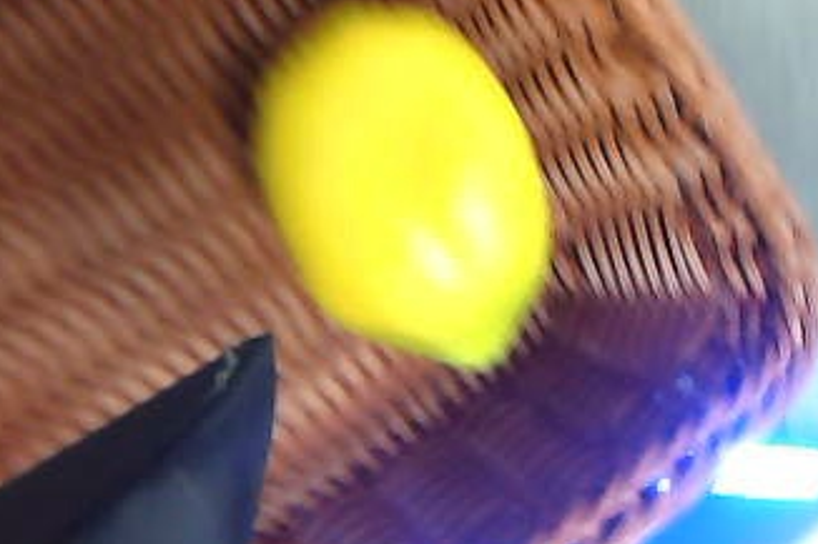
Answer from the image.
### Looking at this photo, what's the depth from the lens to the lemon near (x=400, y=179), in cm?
22.4

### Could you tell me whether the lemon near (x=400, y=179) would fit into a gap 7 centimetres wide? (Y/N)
Y

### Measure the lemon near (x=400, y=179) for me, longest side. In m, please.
0.084

